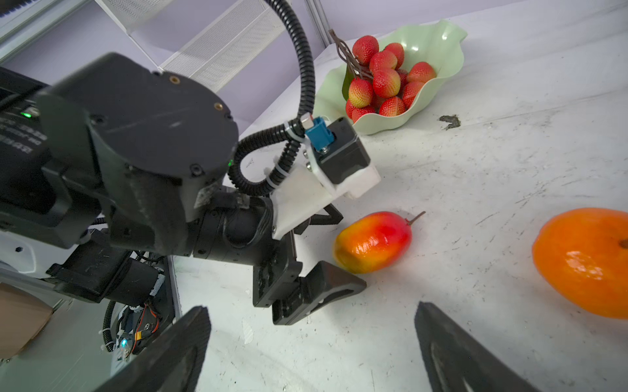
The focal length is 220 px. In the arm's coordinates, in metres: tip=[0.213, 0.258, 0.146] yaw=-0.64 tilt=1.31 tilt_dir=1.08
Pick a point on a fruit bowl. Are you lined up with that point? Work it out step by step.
Fruit bowl: at (430, 42)
Going straight down, the gripper lands at: (390, 369)
Gap right in the picture ≈ 0.173 m
Gap up in the picture ≈ 0.358 m
Picture right, in the arm's axes = (cos(yaw), sin(yaw)) = (cos(-0.64), sin(-0.64)) = (0.802, -0.597)
Picture up, in the arm's axes = (-sin(yaw), cos(yaw)) = (0.597, 0.802)
Move = gap right × picture right + gap up × picture up = 0.173 × (0.802, -0.597) + 0.358 × (0.597, 0.802) = (0.352, 0.184) m
Target = tip + move = (0.213, 0.258) + (0.352, 0.184) = (0.565, 0.442) m
Distance to move = √(0.352² + 0.184²) = 0.397 m
Lined up (within 0.02 m)? 0.397 ≥ 0.02, so no
